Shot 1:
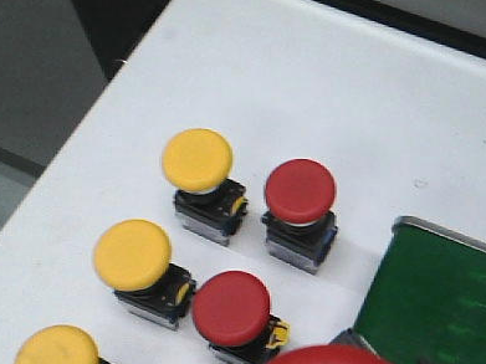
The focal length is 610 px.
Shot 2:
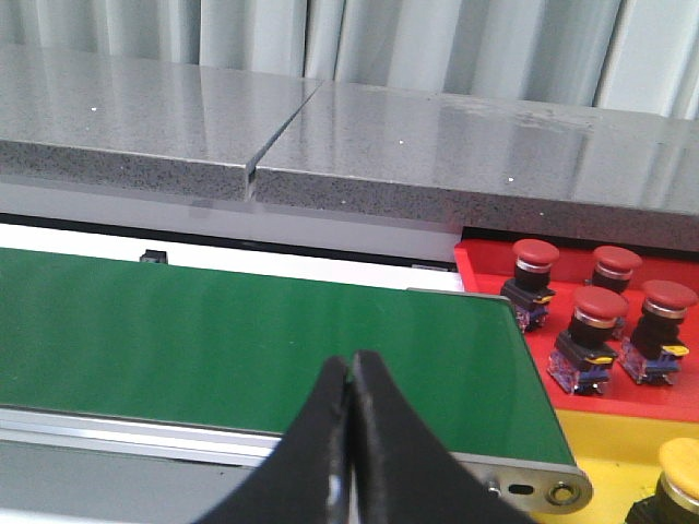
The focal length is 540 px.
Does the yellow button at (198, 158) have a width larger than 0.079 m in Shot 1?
No.
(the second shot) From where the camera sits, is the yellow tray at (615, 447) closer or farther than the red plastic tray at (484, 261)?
Closer.
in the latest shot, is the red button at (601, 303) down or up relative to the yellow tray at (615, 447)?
Up.
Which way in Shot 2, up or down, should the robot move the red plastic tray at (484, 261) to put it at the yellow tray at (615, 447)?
Down.
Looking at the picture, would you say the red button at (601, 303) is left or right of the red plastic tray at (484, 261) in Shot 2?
Right.
